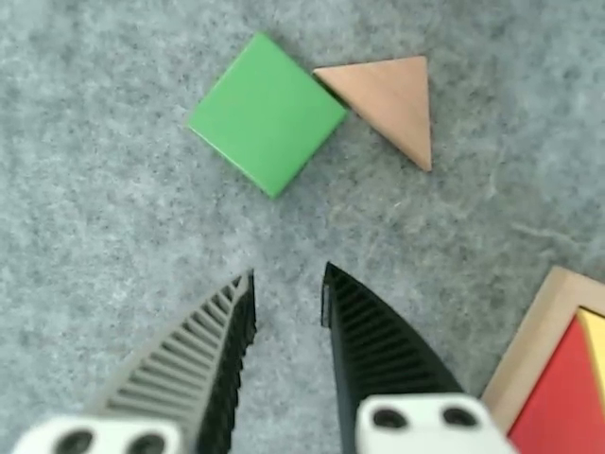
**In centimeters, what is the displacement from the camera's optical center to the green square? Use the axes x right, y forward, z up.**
(-1.0, 12.6, 3.4)

